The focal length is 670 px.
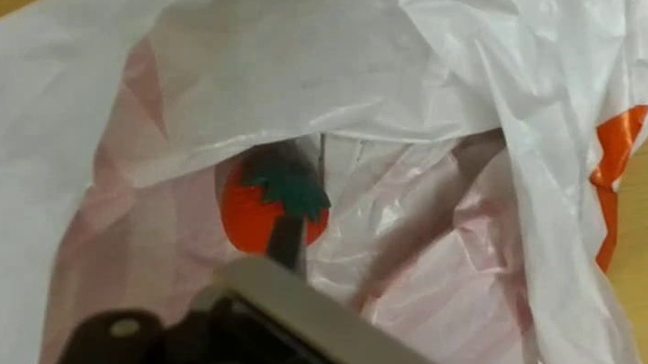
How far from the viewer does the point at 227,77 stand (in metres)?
0.247

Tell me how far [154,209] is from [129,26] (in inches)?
4.74

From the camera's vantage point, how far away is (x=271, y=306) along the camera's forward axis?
0.111 m

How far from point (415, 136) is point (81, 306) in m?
0.164

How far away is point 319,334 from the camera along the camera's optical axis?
9.8 centimetres

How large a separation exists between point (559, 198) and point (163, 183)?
16.6 centimetres

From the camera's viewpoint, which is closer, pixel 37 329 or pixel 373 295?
pixel 37 329

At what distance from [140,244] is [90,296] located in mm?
31

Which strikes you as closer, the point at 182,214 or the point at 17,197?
the point at 17,197

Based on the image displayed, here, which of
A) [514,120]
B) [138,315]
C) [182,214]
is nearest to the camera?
[138,315]

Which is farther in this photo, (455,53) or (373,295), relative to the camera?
(373,295)

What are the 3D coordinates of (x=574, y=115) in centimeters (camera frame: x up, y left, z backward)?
(2.3, -8.5, -22.2)

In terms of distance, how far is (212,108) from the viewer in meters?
0.250

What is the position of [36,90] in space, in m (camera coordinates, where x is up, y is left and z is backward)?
(0.024, 0.075, -0.179)

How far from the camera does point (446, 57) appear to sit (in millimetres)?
232

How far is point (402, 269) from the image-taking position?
30.7cm

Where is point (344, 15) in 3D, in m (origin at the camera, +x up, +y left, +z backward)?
(0.061, -0.008, -0.243)

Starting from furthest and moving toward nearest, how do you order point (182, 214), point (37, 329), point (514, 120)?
point (182, 214) > point (514, 120) > point (37, 329)

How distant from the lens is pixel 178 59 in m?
0.249

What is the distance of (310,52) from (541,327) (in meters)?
0.144

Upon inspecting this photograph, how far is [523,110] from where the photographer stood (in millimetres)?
221

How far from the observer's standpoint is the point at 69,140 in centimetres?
17.9

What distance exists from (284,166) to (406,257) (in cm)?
7.8
